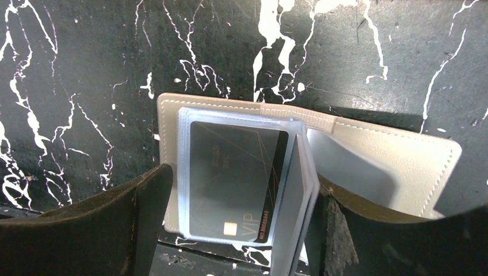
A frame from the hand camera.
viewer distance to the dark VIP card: 139 mm.
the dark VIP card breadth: 53 mm.
